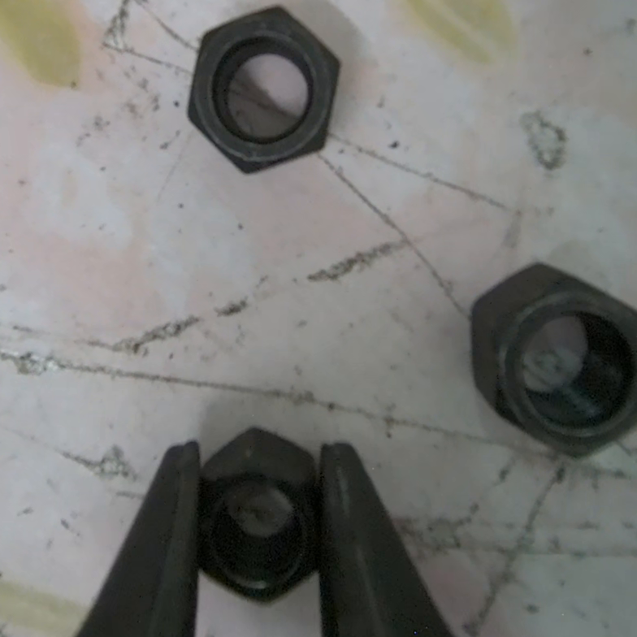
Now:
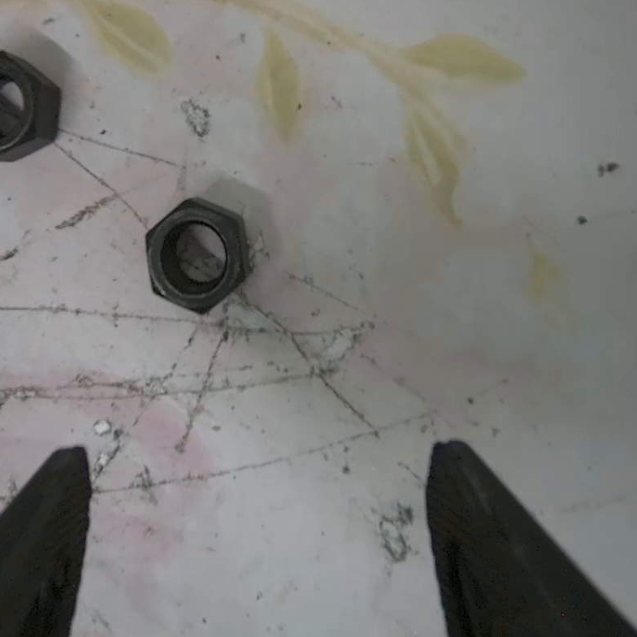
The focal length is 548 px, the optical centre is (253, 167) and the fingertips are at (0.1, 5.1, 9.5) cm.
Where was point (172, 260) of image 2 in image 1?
[516, 360]
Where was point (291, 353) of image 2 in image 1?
out of view
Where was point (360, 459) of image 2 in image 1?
out of view
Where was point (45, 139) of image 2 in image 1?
[315, 147]
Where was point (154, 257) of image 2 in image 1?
[498, 355]
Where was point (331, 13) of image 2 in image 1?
out of view
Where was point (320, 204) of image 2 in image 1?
out of view
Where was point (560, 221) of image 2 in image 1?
out of view
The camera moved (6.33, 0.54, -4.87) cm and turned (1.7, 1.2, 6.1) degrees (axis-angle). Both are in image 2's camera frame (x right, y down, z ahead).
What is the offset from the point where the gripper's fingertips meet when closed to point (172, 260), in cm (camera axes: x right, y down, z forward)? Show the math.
In image 1: (516, 360)
Lens distortion: small
Without the rotation = (516, 360) rotated by (-1.7, -1.2, -6.1) degrees = (524, 348)
Parallax in x = 524 − 172 = 352 px
Pixels from centre = 524 − 253 = 271 px
Depth = (focal length × move right − pixels from centre × move ahead) / parallax = (548 × 6.33 − 271 × (-4.87)) / 352 = (3468.84 − (-1319.77)) / 352 = 4788.61 / 352 = 13.6 cm
Right of the camera ≈ -2.0 cm
Down from the camera ≈ 2.1 cm
Offset = (right, down, depth) − fingertips = (-2.0, 2.1, 13.6) − (0.1, 5.1, 9.5) = (-2.1, -3.0, 4.1) cm
Is that point where the fingertips would close? no
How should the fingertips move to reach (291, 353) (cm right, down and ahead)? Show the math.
In image 1: out of view, so can't triangulate
Depth ≈ 14.1 cm
Right of the camera ≈ 1.0 cm
Down from the camera ≈ 4.5 cm
Offset = (right, down, depth) − fingertips = (1.0, 4.5, 14.1) − (0.1, 5.1, 9.5) = (0.9, -0.6, 4.6) cm
Is that point where the fingertips would close? no
